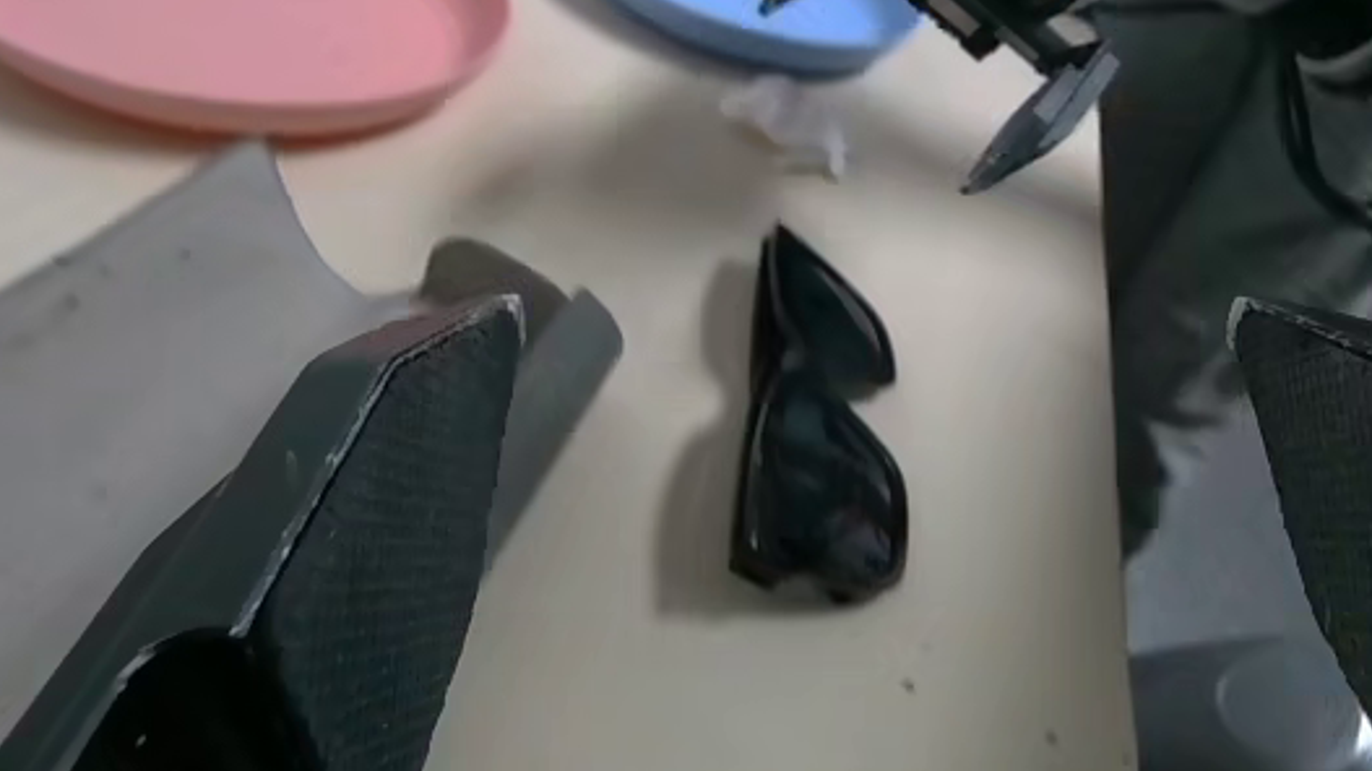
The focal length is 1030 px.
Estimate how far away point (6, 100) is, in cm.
30.8
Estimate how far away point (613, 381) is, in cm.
29.5
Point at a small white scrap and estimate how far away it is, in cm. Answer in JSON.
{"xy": [790, 115], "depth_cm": 42.7}
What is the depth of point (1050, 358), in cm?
37.5
